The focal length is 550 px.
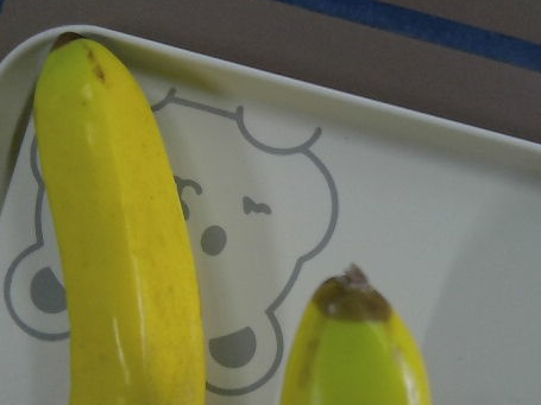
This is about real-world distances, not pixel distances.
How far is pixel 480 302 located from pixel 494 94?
7.3 centimetres

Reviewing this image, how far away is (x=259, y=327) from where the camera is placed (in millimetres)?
193

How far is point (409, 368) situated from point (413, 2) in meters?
0.131

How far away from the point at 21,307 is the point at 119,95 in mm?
86

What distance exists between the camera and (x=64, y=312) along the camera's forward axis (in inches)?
7.99

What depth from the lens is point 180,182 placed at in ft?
0.660

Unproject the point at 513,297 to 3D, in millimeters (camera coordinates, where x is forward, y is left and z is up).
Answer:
(182, -82, -32)

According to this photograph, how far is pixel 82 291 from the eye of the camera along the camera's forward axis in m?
0.168

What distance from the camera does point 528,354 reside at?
180mm

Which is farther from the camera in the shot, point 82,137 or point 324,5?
point 324,5

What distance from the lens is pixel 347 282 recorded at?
17.6 cm

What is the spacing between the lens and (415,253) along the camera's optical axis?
18.8 centimetres

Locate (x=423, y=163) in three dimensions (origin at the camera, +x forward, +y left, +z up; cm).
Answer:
(18.9, -5.3, 1.4)

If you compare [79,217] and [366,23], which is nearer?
[79,217]

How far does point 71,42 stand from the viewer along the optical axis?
18.6cm

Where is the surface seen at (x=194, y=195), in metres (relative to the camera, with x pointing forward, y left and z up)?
(0.200, 0.027, 0.003)

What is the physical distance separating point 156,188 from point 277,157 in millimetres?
45

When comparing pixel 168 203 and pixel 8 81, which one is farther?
pixel 8 81

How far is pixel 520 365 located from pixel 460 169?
6.9cm

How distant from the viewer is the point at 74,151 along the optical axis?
172mm

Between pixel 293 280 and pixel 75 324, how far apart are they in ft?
0.231
